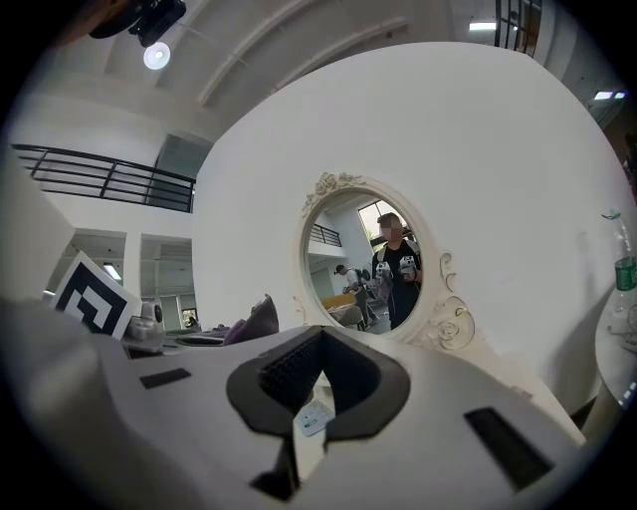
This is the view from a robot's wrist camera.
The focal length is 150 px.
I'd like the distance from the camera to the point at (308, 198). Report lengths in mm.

615

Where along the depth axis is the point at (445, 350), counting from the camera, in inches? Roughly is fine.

13

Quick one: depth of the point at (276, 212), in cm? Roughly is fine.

75

